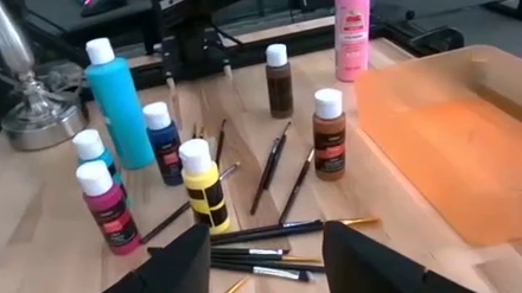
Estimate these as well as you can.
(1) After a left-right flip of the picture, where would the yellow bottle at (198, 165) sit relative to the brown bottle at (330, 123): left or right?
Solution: right
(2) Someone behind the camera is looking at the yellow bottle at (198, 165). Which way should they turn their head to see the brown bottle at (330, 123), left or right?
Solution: right
